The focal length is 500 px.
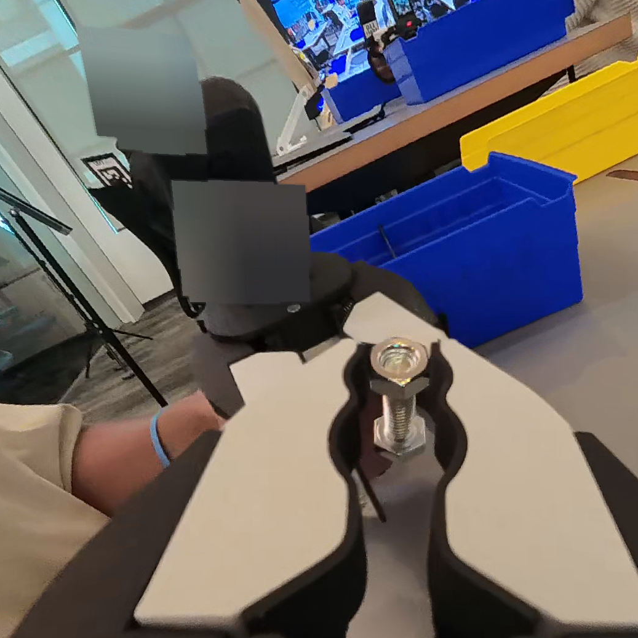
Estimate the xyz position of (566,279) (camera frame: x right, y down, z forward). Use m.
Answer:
(0.204, -0.030, 0.380)

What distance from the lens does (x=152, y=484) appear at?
86 mm

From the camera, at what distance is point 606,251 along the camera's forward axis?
44.6 cm

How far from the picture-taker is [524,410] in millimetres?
92

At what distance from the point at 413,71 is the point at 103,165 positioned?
244.6 centimetres

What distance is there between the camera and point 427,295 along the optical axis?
0.384 meters

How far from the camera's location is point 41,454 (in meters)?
0.385

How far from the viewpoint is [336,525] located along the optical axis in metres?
0.072

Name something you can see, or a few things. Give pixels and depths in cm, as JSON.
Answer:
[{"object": "nut", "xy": [399, 360], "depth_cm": 13.7}]

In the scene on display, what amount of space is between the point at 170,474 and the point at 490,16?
960mm

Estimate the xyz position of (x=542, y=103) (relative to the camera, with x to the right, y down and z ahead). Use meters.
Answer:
(0.315, -0.290, 0.684)

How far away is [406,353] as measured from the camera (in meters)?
0.137

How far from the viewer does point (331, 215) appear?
3.230 ft
